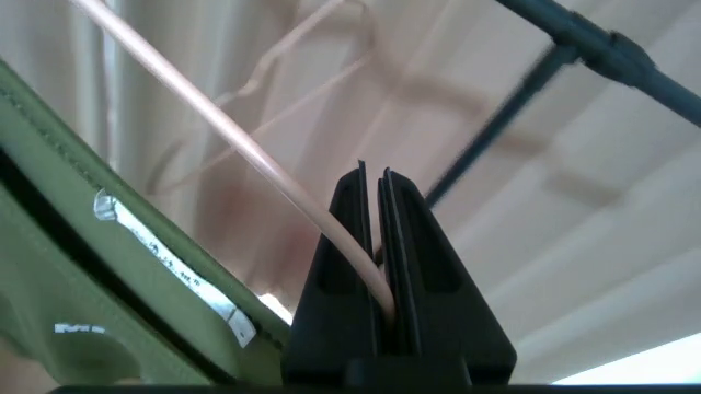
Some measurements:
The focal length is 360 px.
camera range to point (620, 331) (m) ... 0.868
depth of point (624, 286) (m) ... 0.771
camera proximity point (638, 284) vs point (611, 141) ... point (611, 141)
